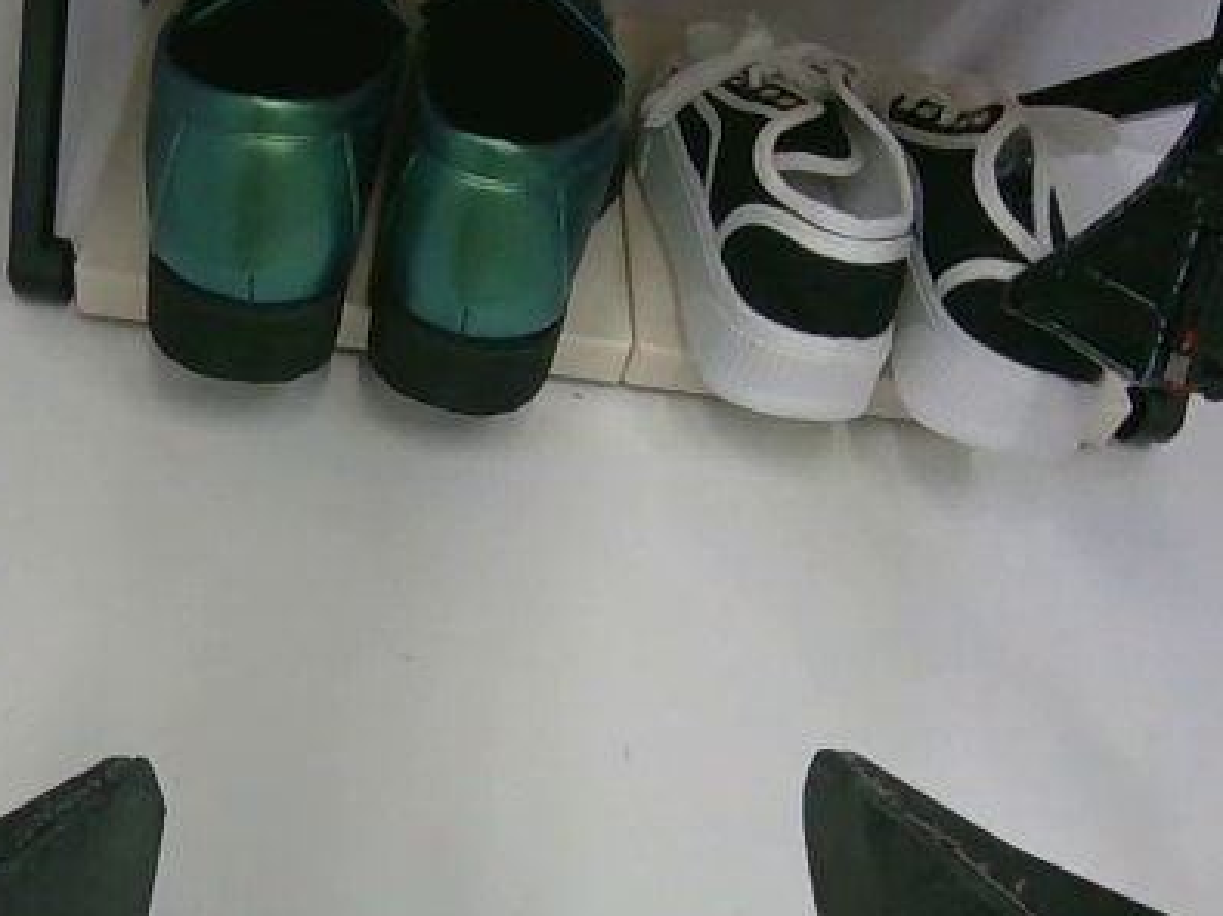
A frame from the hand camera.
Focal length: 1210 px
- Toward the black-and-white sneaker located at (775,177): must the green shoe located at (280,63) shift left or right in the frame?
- right
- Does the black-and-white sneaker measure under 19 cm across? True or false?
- true
